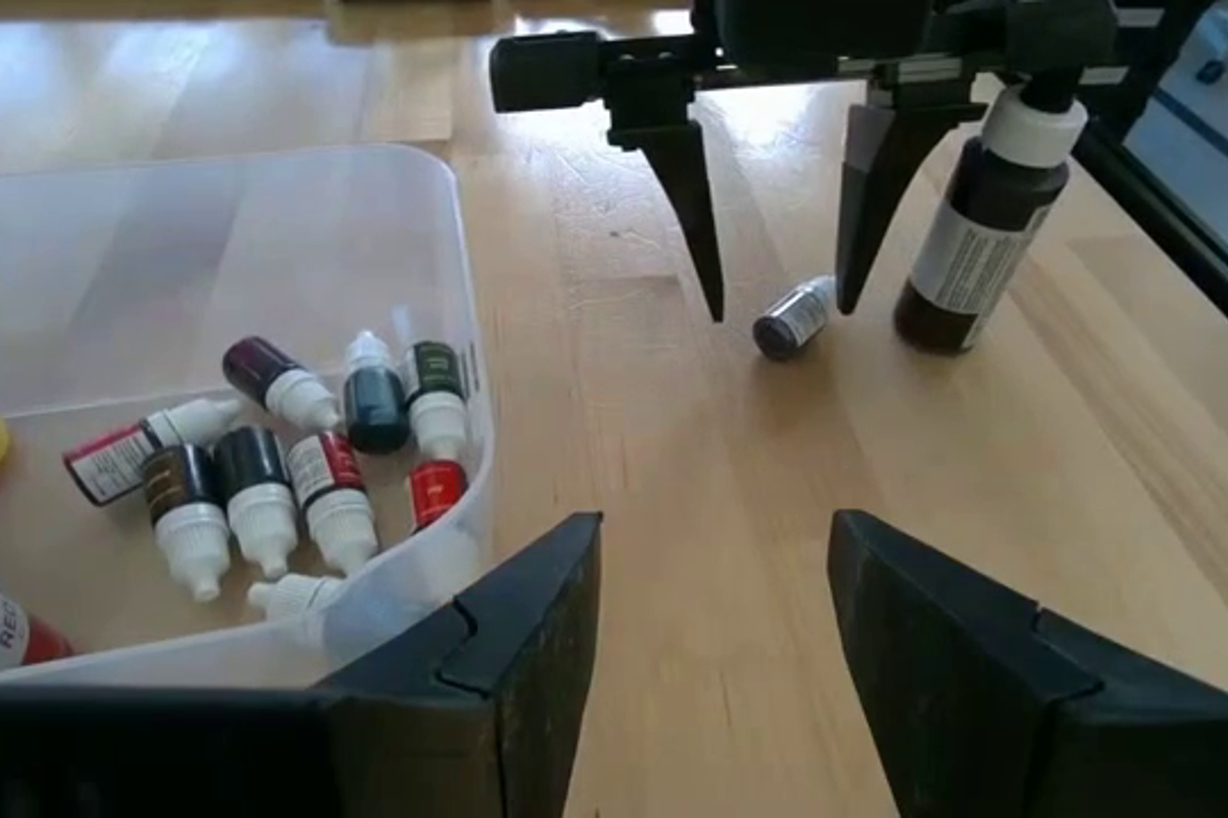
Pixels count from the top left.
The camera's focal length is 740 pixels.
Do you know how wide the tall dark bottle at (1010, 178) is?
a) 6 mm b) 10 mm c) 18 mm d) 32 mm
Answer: d)
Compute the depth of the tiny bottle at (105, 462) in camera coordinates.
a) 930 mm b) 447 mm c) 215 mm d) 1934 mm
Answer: c)
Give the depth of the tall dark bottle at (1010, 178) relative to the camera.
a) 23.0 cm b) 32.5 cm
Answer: a)
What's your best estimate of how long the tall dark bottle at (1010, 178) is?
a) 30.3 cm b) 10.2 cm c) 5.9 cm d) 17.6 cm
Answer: b)
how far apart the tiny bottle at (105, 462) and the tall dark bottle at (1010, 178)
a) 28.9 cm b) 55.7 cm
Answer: a)
